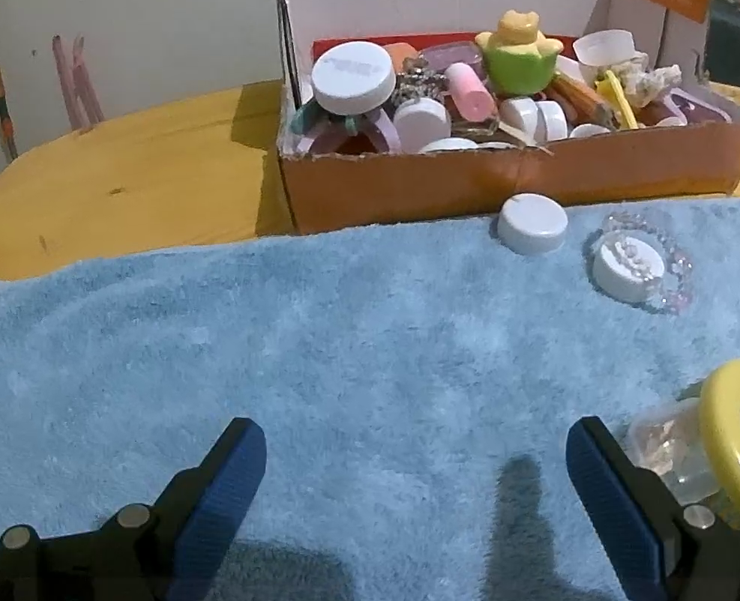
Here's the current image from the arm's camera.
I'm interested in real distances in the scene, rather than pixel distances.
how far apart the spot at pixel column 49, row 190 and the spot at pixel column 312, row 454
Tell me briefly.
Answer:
They're about 31.5 centimetres apart.
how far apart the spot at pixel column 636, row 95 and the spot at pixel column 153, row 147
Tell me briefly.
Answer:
They're about 33.3 centimetres apart.
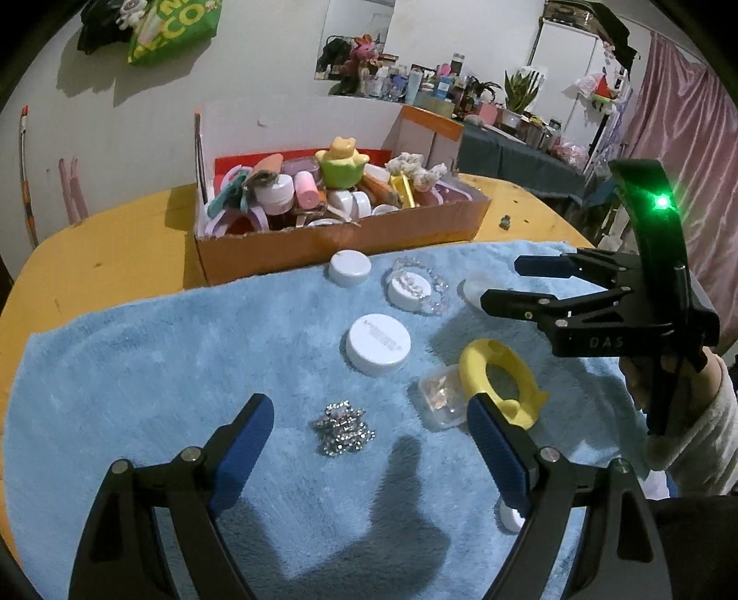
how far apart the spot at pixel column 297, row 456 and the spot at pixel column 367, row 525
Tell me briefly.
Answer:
They're about 4.9 centimetres apart.
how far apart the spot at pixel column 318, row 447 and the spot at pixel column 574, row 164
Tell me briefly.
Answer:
They're about 157.9 centimetres apart.
